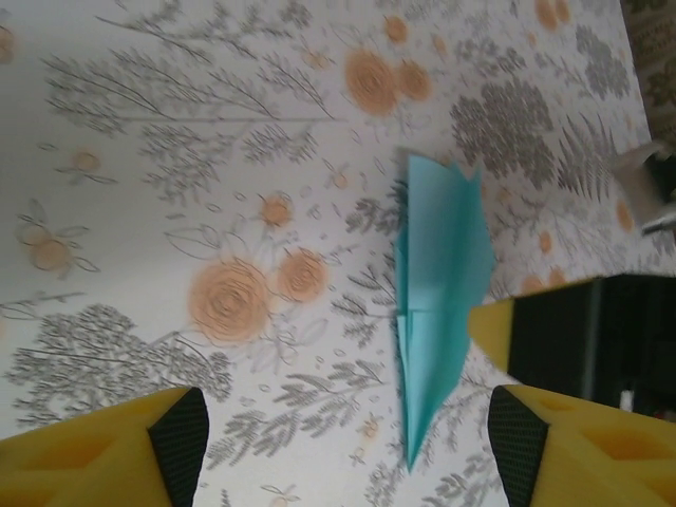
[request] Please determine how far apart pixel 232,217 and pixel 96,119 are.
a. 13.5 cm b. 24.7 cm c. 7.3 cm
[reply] c
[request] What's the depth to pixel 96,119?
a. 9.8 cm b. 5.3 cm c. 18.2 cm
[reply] c
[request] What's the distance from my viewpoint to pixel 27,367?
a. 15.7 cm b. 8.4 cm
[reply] a
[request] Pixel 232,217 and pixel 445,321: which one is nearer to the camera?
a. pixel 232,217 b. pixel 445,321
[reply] a
